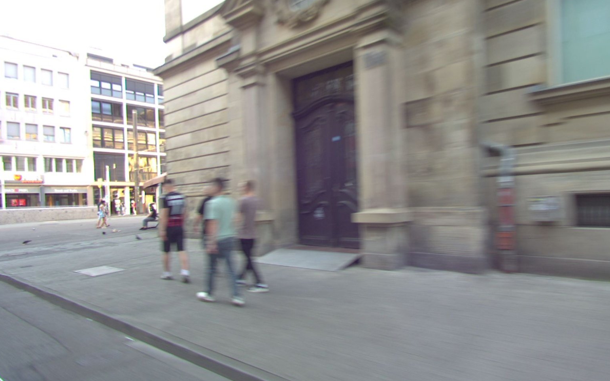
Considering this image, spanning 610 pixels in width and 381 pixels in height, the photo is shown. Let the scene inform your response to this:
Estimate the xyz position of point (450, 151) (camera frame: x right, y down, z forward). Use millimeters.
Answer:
(2412, -624, 6408)

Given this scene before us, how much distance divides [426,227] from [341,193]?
2272mm

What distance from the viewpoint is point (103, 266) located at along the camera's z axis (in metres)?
9.81

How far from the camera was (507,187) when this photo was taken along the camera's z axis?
6.03 m

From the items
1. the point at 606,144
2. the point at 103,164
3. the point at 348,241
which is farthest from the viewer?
the point at 103,164

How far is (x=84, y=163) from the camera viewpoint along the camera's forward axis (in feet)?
168

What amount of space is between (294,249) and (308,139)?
248 cm

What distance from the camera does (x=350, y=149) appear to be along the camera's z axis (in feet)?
27.2

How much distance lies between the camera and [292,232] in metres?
9.23

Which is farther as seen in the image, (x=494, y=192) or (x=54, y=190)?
(x=54, y=190)

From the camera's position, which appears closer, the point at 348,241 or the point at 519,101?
the point at 519,101

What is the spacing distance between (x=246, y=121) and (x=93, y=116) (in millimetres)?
50489

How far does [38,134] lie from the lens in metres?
47.7

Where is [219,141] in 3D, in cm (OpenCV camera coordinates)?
(-286, -159, 1351)

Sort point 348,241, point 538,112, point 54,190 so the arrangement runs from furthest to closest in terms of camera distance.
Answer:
point 54,190
point 348,241
point 538,112

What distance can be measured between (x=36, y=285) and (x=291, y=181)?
541 centimetres

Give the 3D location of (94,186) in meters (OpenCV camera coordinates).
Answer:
(-26.40, -0.47, 51.31)

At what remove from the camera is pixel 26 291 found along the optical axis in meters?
7.90

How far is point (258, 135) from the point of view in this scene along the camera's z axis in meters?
8.98

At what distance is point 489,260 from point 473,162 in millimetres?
1537

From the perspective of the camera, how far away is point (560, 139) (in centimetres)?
588

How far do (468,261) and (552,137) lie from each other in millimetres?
2308

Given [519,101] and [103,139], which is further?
[103,139]
